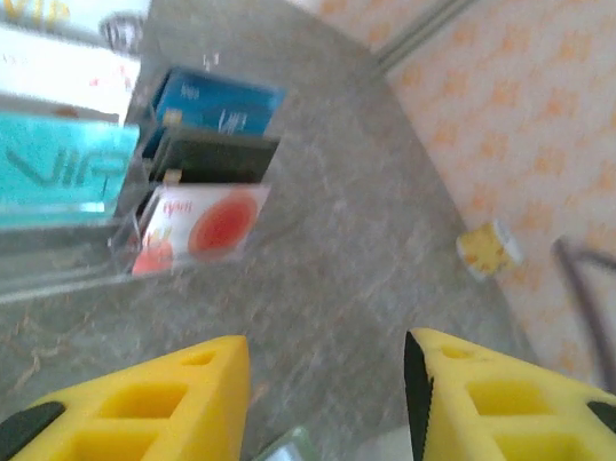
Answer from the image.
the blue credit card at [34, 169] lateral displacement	13 centimetres to the left.
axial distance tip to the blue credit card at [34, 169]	11 centimetres.
